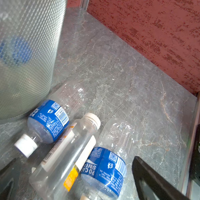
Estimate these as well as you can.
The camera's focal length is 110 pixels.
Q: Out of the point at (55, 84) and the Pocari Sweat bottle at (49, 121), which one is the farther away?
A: The point at (55, 84).
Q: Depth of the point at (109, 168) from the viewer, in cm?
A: 17.6 centimetres.
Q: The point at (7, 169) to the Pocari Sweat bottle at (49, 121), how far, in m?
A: 0.106 metres.
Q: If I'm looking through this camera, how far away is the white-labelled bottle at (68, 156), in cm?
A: 16.5 centimetres.
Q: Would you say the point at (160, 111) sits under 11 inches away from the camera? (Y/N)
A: N.
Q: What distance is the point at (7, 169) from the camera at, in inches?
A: 2.6 inches.
